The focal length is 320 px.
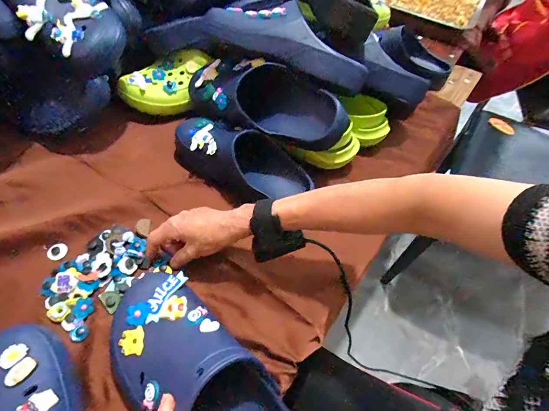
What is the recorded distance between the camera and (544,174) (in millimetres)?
908

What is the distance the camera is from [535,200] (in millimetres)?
232

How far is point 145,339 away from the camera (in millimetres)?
336

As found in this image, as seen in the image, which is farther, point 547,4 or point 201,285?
point 547,4

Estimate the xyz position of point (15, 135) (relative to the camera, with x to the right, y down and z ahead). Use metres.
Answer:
(-0.423, -0.115, 0.516)

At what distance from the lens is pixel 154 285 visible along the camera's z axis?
1.209 ft

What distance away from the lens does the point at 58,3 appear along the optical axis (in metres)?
0.46

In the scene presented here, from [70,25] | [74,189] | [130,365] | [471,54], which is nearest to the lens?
[130,365]

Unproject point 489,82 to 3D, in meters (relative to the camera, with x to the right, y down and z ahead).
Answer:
(0.708, -0.405, 1.039)

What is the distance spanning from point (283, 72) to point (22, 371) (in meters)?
0.48

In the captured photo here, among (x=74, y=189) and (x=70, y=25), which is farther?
(x=74, y=189)

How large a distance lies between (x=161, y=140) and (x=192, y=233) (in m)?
0.26

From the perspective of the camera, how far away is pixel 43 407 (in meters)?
0.28

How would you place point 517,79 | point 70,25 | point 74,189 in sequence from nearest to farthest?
point 70,25
point 74,189
point 517,79

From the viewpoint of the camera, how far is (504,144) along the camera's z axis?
2.990 feet

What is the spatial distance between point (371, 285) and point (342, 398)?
67.1 cm

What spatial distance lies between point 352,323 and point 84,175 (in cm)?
85.5

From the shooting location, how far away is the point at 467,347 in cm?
100.5

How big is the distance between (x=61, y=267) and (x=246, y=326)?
26.1 cm

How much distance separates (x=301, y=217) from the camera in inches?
14.23

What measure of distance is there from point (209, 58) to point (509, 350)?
116.9cm

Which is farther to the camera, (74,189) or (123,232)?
(74,189)

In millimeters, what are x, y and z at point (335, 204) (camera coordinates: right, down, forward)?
(66, -1, 346)
